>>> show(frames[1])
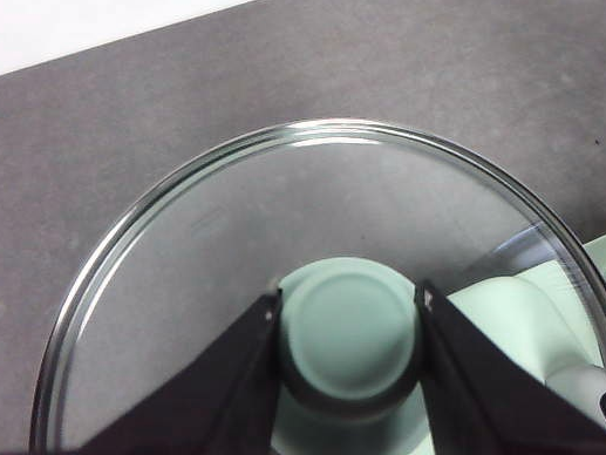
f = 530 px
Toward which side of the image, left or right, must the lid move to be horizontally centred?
right

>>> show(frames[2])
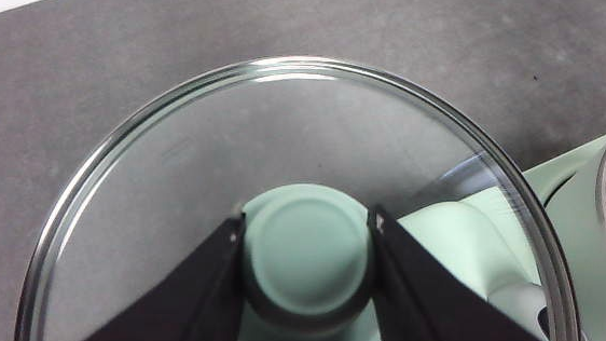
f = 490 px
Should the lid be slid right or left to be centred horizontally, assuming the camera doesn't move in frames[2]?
right

